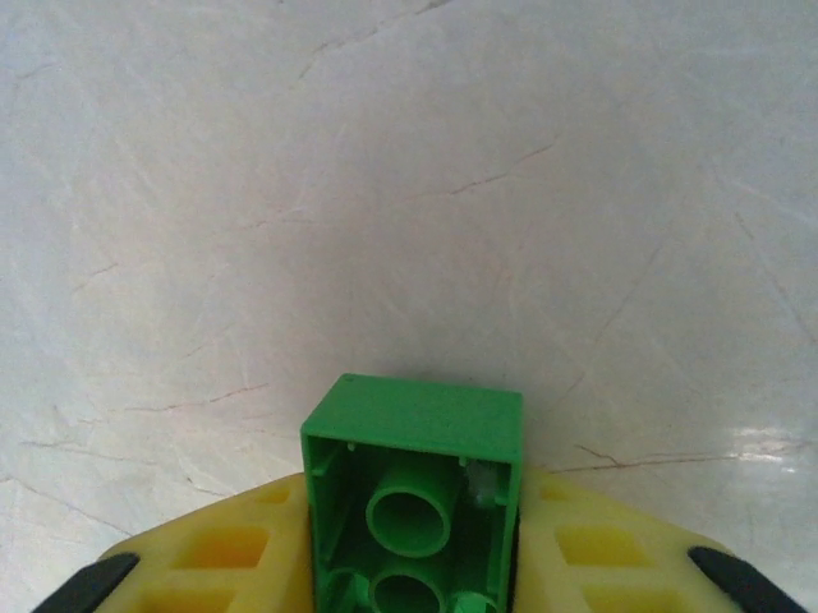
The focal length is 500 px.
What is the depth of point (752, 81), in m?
0.065
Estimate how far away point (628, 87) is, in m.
0.070
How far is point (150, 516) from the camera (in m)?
0.132
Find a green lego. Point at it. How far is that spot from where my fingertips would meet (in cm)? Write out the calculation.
Where the fingertips would meet: at (411, 497), depth ≈ 9.3 cm
Green lego: at (413, 462), depth ≈ 7.5 cm
Ahead = object depth − fingertip depth = 7.5 − 9.3 = -1.8 cm
Right of the fingertips ≈ 0.0 cm
Down from the fingertips ≈ -1.2 cm
Distance = √(ahead² + right² + down²) = √((-1.8)² + 0.0² + (-1.2)²) = 2.2 cm
